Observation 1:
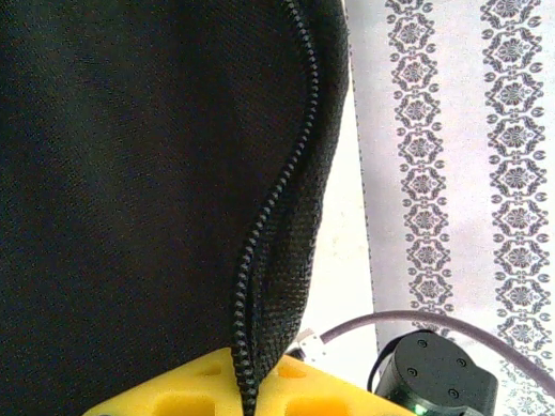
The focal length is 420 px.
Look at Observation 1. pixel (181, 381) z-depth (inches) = 2.9
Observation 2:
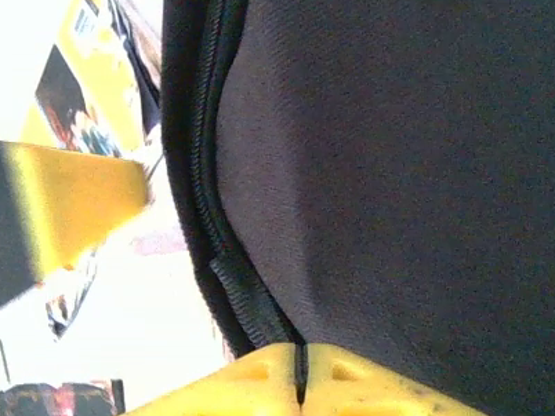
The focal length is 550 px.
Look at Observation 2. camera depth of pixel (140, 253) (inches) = 13.1
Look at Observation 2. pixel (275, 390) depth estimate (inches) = 3.0
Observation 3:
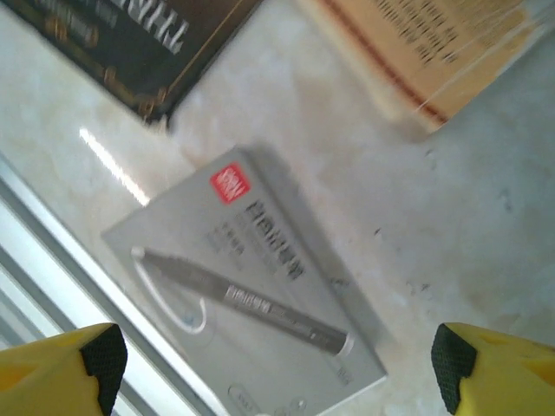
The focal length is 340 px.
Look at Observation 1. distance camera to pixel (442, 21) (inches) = 25.7
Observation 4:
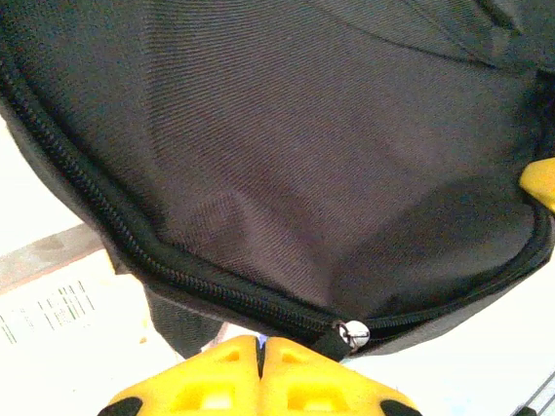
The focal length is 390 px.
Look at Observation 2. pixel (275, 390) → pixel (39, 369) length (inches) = 15.8
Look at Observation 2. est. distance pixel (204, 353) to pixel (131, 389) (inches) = 3.5
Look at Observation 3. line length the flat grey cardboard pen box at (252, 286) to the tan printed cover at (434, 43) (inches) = 6.1
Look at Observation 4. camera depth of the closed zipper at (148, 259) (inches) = 4.4
